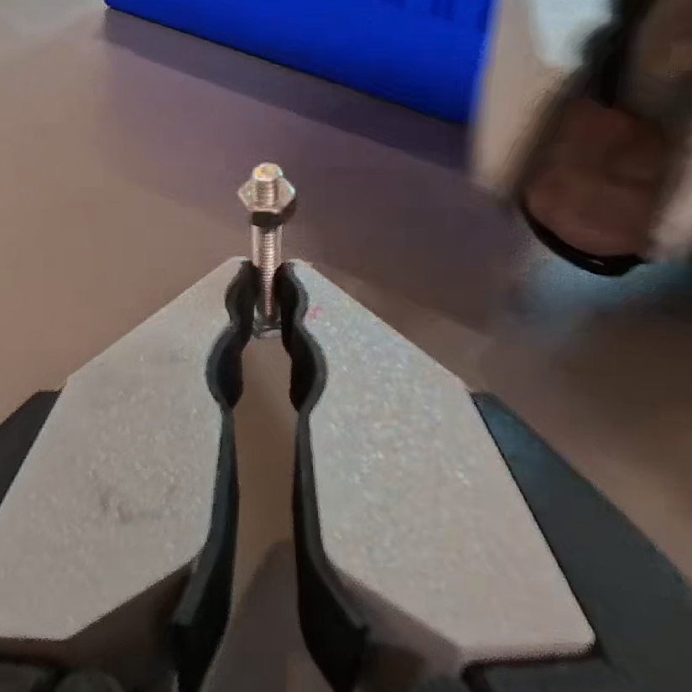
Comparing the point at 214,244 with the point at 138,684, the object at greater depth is the point at 214,244.
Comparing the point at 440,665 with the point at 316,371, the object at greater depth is the point at 316,371.
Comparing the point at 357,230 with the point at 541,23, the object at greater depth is the point at 357,230.
